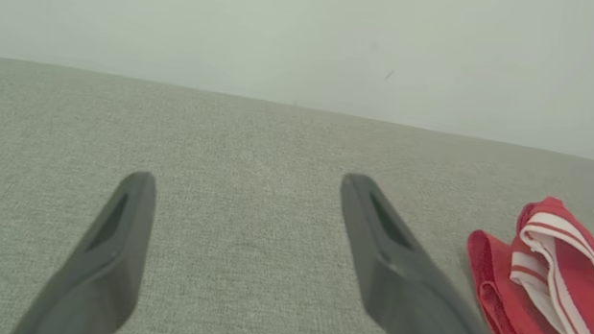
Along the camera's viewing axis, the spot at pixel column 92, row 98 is 0.388 m out.
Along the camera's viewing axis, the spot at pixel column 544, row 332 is 0.254 m out.
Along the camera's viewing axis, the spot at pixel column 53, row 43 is 0.588 m out.
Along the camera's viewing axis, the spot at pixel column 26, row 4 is 0.560 m out.
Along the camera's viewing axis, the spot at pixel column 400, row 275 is 0.083 m out.
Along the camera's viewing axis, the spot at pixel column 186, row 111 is 0.404 m out.
